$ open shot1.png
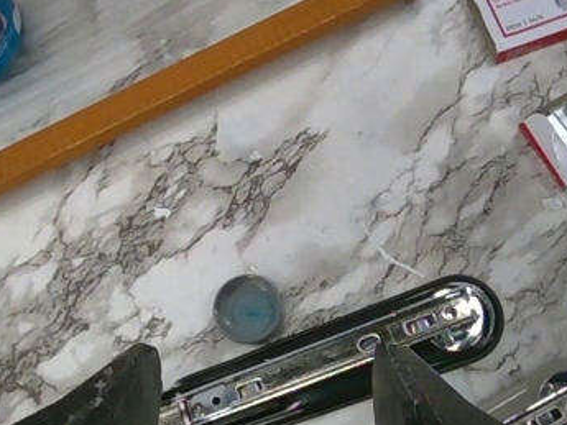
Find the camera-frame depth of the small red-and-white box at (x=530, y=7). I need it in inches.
14.2 inches
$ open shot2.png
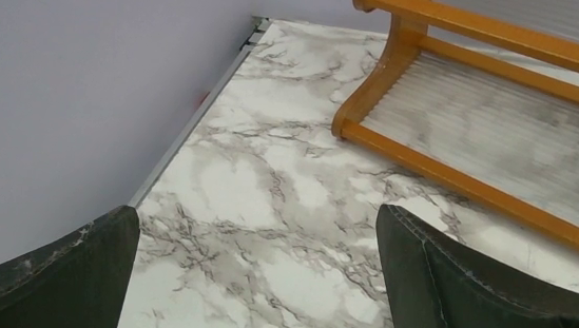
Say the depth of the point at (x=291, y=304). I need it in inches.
15.5 inches
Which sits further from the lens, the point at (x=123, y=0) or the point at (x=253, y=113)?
The point at (x=253, y=113)
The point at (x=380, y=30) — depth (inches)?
23.9 inches
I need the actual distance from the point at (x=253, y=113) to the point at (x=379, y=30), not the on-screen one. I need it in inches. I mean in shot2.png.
8.3 inches
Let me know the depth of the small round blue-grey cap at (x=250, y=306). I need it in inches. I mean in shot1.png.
13.0 inches
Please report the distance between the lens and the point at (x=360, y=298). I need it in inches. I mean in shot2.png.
15.3 inches
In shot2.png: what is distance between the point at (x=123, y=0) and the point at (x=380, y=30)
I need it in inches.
12.9 inches
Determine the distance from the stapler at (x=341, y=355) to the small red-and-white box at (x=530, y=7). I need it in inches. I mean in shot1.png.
7.8 inches
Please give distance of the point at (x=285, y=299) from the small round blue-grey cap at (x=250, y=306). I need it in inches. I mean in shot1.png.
0.8 inches
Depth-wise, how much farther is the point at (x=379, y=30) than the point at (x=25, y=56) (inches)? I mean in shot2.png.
9.7 inches
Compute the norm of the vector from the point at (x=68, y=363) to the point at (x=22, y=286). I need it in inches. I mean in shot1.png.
1.9 inches
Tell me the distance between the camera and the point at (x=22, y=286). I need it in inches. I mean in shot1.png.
14.2 inches
